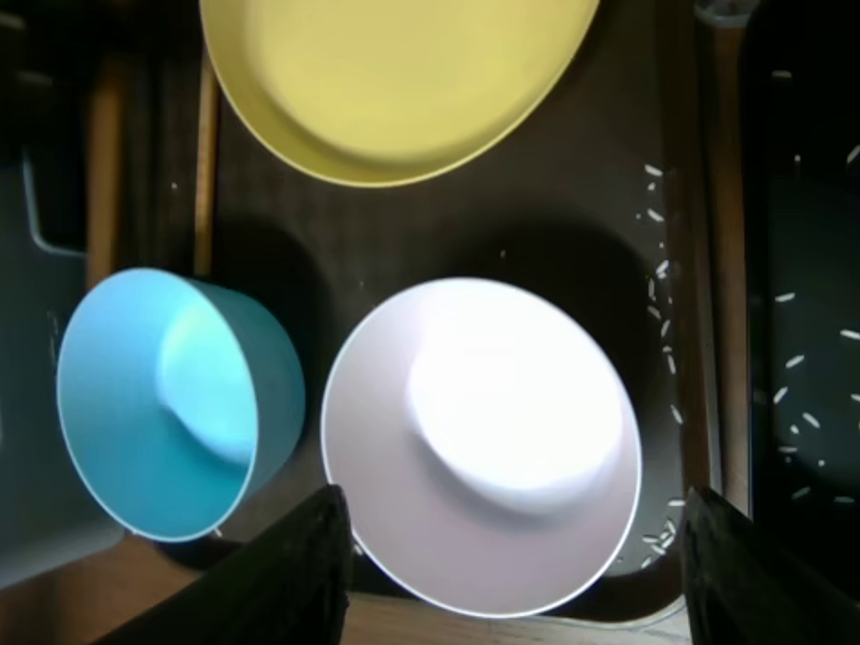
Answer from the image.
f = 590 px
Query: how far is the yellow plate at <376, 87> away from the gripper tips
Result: 8.6 inches
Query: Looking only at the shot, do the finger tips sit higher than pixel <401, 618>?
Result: yes
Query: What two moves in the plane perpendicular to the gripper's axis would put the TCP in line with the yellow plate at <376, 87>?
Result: left 2.3 inches; up 2.3 inches
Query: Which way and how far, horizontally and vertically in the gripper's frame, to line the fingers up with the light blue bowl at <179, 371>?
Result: left 6.8 inches; down 3.0 inches
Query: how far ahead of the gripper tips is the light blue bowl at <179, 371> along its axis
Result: 7.5 inches
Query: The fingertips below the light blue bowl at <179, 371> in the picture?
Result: yes
